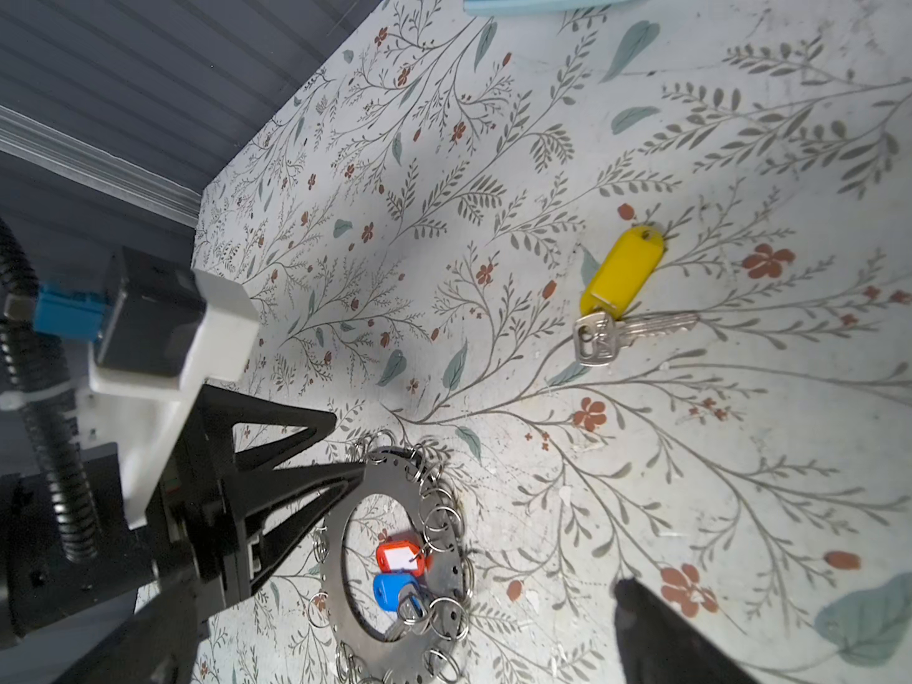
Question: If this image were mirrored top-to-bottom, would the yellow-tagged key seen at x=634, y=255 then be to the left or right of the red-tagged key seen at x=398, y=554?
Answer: right

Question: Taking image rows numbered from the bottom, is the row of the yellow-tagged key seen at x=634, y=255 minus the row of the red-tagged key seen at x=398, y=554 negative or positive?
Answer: positive

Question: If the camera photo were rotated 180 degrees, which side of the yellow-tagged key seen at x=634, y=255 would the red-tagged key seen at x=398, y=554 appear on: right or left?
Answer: right

